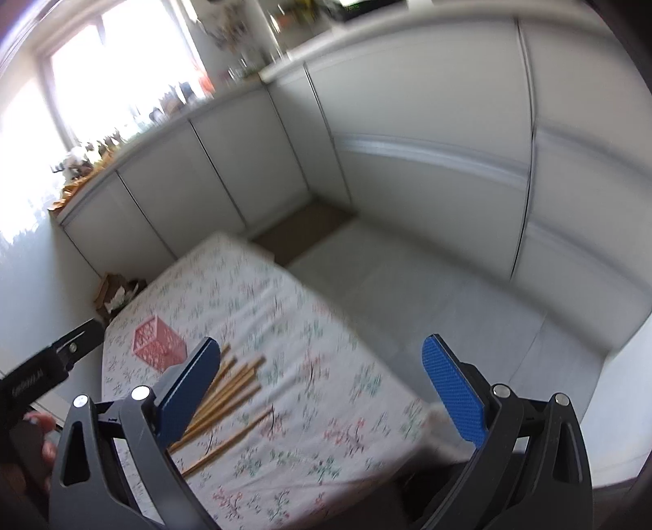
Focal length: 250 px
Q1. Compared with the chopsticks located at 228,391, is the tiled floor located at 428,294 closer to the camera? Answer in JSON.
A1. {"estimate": false}

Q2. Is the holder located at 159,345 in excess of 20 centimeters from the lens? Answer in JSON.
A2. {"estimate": true}

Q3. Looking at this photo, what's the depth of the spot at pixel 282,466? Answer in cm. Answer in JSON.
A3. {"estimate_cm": 25}

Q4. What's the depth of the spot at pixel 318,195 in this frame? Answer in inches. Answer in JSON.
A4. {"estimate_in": 52}

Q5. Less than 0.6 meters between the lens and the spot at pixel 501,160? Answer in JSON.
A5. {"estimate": true}

